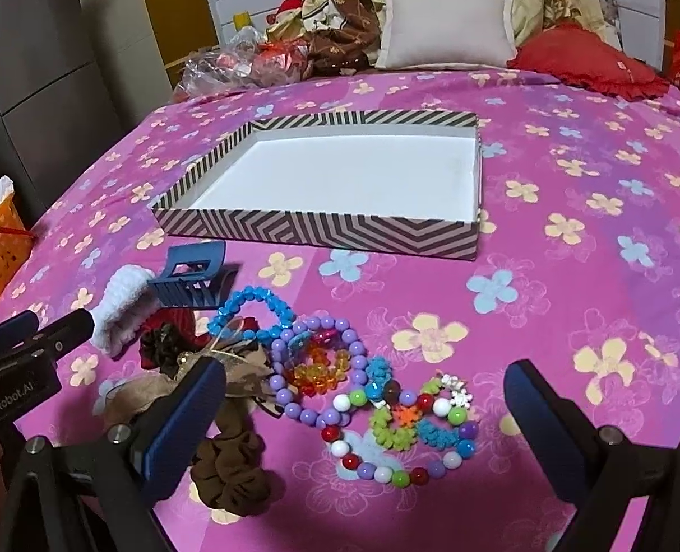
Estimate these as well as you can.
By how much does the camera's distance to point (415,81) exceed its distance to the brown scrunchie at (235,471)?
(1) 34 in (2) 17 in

2

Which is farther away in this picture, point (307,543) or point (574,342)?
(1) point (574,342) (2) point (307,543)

1

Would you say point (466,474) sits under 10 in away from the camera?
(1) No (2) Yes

2

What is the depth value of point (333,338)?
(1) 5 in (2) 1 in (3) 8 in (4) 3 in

3

